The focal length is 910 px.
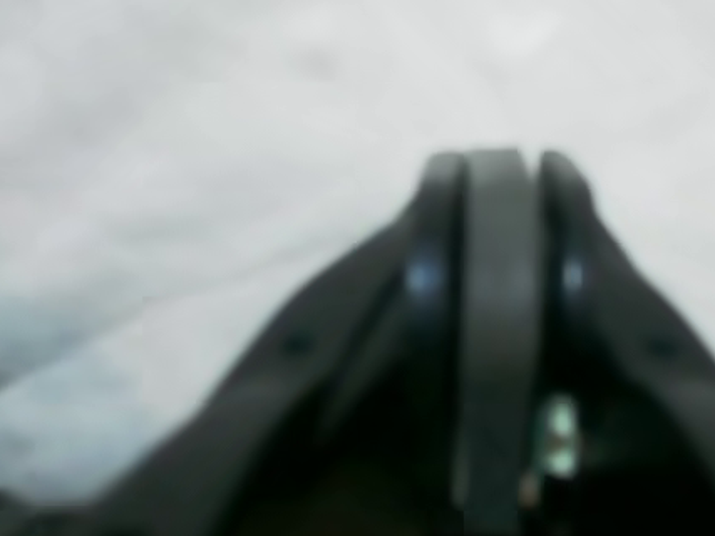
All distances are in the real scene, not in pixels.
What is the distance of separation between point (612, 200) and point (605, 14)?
0.081 feet

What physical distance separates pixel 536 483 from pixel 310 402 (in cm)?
3.2

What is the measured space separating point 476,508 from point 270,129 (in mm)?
70

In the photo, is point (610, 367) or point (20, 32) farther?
point (20, 32)

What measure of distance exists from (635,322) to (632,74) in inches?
1.68

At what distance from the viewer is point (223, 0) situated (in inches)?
5.55

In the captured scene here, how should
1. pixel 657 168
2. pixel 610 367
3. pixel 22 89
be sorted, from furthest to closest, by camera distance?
pixel 22 89 > pixel 657 168 > pixel 610 367

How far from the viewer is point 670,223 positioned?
4.70 inches

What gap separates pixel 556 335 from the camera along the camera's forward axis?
0.096 meters

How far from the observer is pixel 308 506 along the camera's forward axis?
80 millimetres

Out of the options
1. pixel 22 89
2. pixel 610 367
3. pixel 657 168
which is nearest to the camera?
pixel 610 367

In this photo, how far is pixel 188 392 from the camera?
167mm

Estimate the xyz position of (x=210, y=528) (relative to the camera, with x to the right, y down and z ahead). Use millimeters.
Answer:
(-10, 19, 68)

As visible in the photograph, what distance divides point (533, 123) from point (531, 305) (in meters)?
0.039

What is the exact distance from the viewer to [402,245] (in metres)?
0.104

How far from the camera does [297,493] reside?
3.07 inches

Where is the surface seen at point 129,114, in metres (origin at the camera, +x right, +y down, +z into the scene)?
(-0.036, -0.025, 0.155)

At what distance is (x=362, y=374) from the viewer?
0.089 m

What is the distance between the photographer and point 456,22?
0.409ft

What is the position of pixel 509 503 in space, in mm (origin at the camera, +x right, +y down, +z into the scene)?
(17, 26, 99)

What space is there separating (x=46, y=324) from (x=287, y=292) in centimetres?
5.2

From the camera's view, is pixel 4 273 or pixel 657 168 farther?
pixel 4 273
